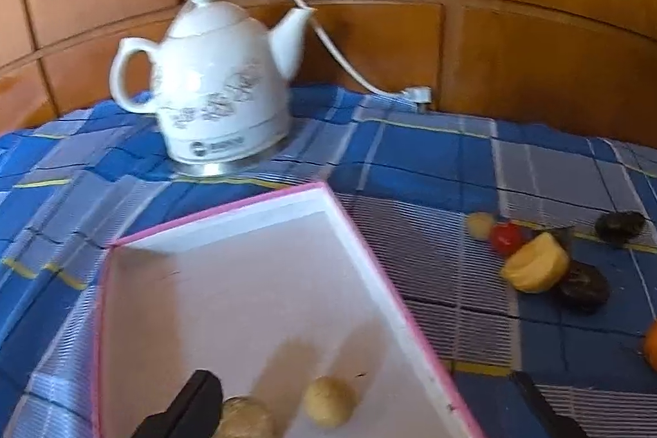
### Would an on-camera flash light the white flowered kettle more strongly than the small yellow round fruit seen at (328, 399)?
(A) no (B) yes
A

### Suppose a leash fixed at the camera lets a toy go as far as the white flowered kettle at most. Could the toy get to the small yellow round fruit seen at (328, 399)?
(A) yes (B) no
A

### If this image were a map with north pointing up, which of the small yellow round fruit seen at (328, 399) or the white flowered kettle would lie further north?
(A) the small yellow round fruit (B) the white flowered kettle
B

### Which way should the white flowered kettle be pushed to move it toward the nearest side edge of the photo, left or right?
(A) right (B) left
B

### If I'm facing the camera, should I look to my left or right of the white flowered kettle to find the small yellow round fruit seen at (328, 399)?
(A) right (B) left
B

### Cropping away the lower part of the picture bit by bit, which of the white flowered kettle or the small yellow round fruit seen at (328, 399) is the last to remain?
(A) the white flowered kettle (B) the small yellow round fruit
A

